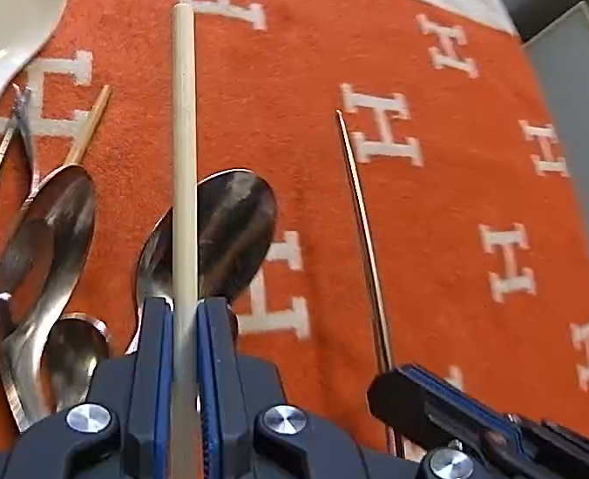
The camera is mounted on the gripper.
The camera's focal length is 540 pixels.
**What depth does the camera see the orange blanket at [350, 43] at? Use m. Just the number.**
0.284

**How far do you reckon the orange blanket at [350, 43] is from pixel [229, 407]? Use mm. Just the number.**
243

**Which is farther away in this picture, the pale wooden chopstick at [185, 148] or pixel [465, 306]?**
pixel [465, 306]

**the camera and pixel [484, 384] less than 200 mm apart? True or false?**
false

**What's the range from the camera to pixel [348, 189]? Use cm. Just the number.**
24.8

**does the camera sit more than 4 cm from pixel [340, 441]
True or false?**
true

